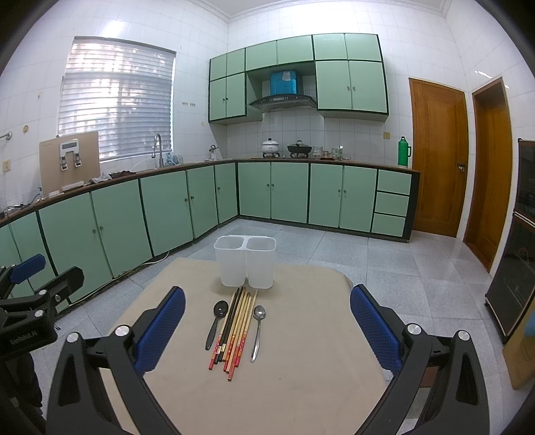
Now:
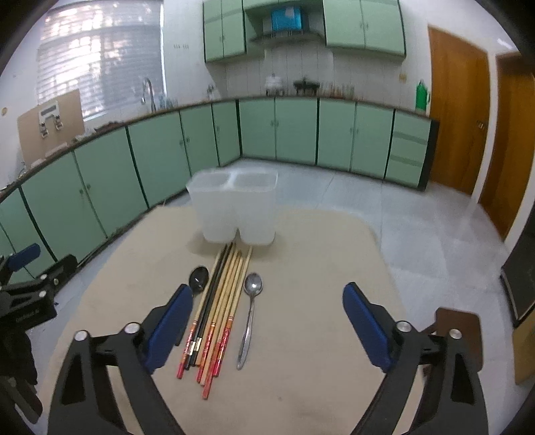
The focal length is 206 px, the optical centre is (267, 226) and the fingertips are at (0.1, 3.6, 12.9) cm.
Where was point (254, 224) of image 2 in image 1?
[260, 274]
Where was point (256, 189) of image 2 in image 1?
[262, 249]
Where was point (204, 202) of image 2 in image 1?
[224, 258]
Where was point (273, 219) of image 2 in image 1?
[272, 271]
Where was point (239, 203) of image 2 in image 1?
[249, 260]
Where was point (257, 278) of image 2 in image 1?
[262, 309]
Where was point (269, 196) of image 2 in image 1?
[270, 254]
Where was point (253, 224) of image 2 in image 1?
[259, 274]
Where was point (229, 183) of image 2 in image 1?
[243, 245]
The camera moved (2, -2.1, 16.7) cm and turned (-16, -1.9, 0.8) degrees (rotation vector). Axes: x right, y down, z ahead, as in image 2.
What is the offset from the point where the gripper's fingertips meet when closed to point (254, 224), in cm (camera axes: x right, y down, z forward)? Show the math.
Same point in image 1: (260, 274)
Lens distortion: too large to triangulate
Estimated depth: about 35.0 cm
Right of the camera = (x - centre x) * depth / focal length = (254 - 267) * 35.0 / 206 = -2.2 cm
Down from the camera = (y - centre y) * depth / focal length = (224 - 226) * 35.0 / 206 = -0.3 cm
From the fingertips = (right, down, depth) - fingertips = (-2.2, -0.3, 35.0) - (0.1, 3.6, 12.9) = (-2.3, -3.9, 22.1) cm
Would the fingertips close on that exact spot? no
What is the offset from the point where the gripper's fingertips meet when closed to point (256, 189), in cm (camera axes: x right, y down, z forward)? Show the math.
Same point in image 1: (262, 249)
Lens distortion: small
Without the rotation = (262, 249) rotated by (16, 1.9, -0.8) degrees = (269, 191)
Disparity in x = 269 - 256 = 13 px
Pixels from centre = 269 - 267 = 2 px
Depth = (focal length * move right - pixels from centre * move ahead) / disparity = (206 * 2 - 2 * 16.7) / 13 = (412 - 33.4) / 13 = 378.6 / 13 = 29.1 cm
Right of the camera: about -1.6 cm
Down from the camera: about -5.4 cm
From the fingertips = (right, down, depth) - fingertips = (-1.6, -5.4, 29.1) - (0.1, 3.6, 12.9) = (-1.7, -9.0, 16.2) cm
Would the fingertips close on that exact spot? no
